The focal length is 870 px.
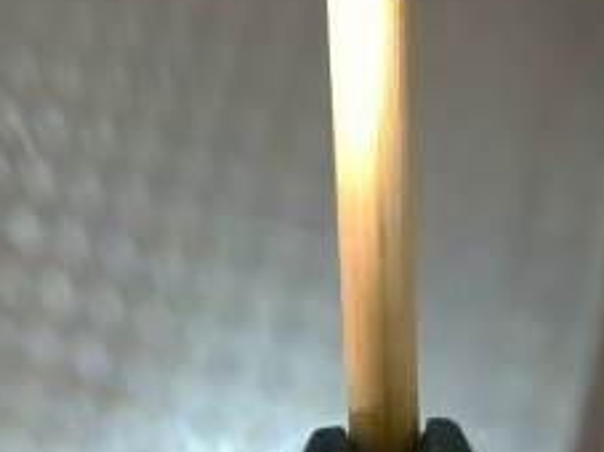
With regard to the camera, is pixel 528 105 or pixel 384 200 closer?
pixel 384 200

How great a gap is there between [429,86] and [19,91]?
0.452 feet

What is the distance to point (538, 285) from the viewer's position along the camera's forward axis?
25.3 centimetres

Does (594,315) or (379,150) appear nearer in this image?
(379,150)

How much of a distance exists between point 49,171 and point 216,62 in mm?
67

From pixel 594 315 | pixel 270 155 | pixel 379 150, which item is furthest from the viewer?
pixel 270 155

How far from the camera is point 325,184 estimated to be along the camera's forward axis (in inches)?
10.65

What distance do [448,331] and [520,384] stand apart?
26mm

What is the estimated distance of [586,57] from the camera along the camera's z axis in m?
0.250

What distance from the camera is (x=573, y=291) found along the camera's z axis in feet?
0.820

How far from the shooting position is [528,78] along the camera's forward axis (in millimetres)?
255

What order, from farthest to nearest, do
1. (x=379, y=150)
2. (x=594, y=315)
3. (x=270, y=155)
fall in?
(x=270, y=155)
(x=594, y=315)
(x=379, y=150)

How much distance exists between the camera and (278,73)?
275 millimetres

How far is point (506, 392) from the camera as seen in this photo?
0.837 feet

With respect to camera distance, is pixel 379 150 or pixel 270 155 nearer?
pixel 379 150

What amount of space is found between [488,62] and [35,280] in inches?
6.40

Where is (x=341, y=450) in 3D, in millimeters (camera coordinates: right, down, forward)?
(4, 22, 85)

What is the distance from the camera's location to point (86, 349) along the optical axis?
29.0 centimetres

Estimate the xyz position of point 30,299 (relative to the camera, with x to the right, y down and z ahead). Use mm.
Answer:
(-88, 24, 295)

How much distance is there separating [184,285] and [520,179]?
0.363ft

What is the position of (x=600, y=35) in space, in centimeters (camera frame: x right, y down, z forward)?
(9.0, -5.7, 24.9)

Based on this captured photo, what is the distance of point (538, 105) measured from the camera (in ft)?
0.832

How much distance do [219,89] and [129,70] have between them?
0.032m
